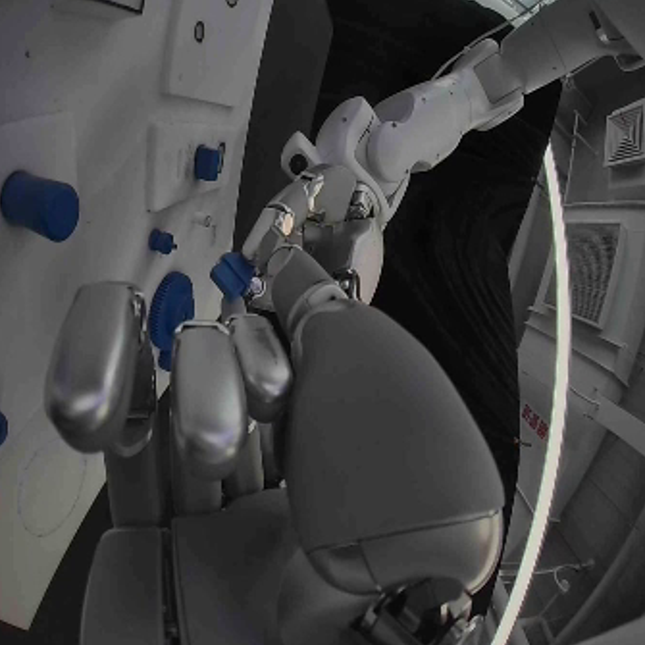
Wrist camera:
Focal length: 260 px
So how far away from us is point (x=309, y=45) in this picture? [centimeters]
37.2 cm
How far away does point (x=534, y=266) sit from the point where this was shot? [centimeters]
259.4 cm
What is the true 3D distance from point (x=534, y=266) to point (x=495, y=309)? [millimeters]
2244 mm
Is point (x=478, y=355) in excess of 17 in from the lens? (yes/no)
yes
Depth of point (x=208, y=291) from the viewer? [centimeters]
29.5 cm
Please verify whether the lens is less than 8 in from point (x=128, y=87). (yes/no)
yes
